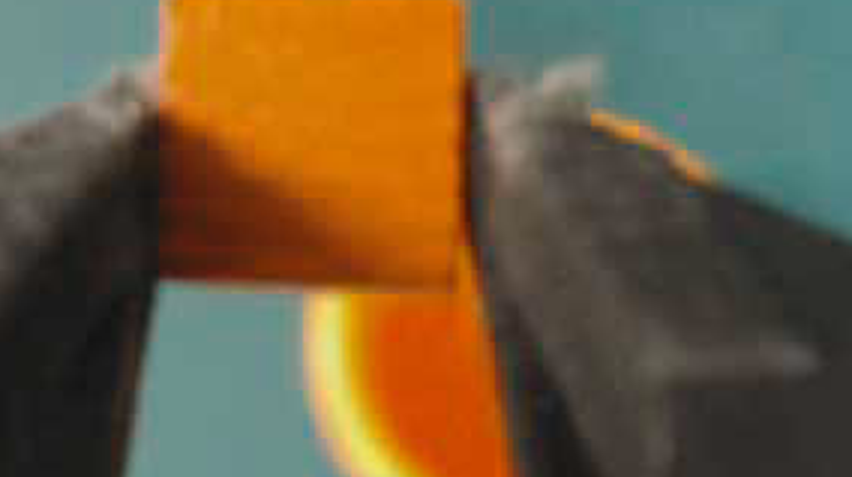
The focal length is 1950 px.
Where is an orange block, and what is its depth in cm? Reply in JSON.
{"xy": [313, 97], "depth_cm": 14.2}
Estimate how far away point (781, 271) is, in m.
0.10
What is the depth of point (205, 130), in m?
0.14
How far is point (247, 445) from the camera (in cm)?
31.4
